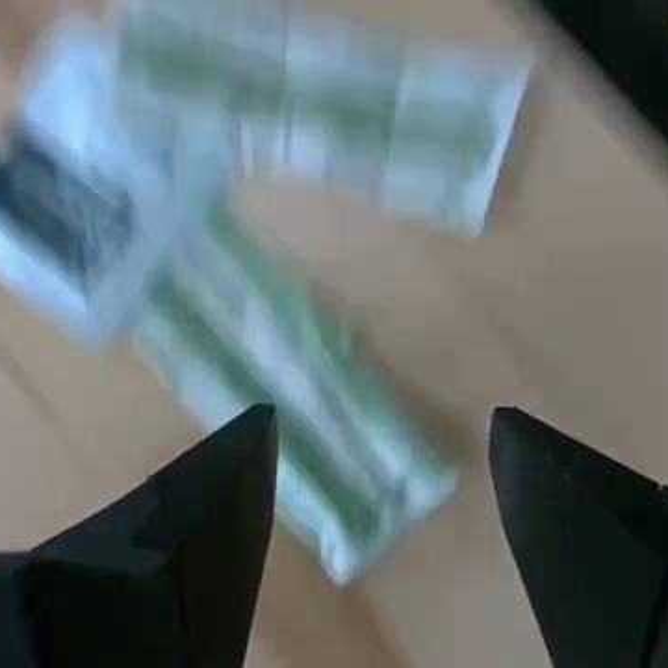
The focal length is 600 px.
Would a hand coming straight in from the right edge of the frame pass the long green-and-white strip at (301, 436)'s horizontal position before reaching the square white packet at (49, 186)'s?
yes

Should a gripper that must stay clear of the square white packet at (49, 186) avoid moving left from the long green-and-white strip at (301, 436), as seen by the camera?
yes

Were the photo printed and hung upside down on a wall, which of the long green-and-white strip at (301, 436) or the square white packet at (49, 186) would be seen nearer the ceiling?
the long green-and-white strip

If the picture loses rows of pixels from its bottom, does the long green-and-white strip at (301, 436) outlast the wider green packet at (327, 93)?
no

